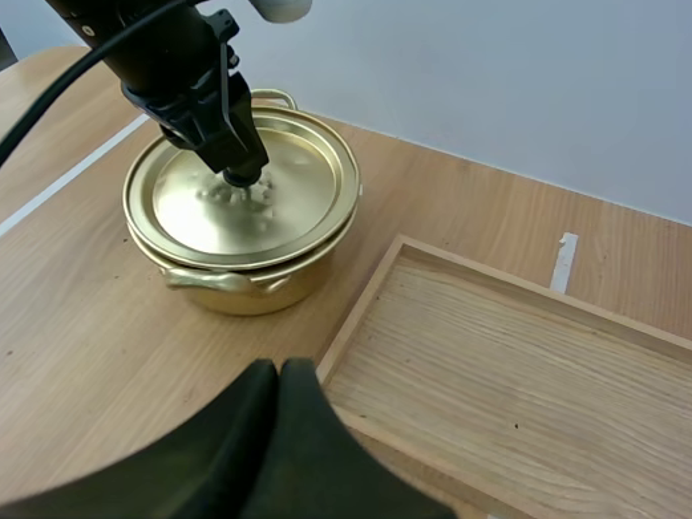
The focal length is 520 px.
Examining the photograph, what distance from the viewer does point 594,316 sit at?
1.214 feet

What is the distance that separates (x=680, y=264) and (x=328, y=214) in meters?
0.302

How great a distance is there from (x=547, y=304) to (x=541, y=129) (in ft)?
0.558

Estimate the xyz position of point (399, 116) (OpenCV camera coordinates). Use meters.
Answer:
(0.053, -0.145, 0.517)

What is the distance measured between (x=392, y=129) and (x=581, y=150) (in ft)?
0.598

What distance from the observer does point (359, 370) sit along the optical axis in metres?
0.353

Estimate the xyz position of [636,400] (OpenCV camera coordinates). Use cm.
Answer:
(19.1, 9.3, 34.3)

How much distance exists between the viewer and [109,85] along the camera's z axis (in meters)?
0.595

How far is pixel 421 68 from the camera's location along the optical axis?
0.469 meters

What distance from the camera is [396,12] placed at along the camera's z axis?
17.32 inches

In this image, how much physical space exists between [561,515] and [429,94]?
0.357 metres

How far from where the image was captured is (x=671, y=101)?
1.295ft

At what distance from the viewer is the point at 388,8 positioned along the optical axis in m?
0.441

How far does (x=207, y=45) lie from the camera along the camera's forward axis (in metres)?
0.271

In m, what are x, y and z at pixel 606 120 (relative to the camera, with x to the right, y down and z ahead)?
(0.217, -0.116, 0.427)

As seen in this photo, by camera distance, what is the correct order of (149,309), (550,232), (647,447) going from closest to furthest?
(647,447)
(149,309)
(550,232)

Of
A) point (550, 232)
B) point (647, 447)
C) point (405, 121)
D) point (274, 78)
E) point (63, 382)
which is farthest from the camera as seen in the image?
point (274, 78)

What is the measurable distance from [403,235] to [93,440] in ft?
0.853

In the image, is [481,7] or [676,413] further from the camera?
[481,7]

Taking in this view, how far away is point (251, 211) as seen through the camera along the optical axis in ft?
1.169

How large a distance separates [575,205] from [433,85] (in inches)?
6.77

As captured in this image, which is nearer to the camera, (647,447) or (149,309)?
(647,447)

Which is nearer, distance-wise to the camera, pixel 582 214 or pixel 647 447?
pixel 647 447
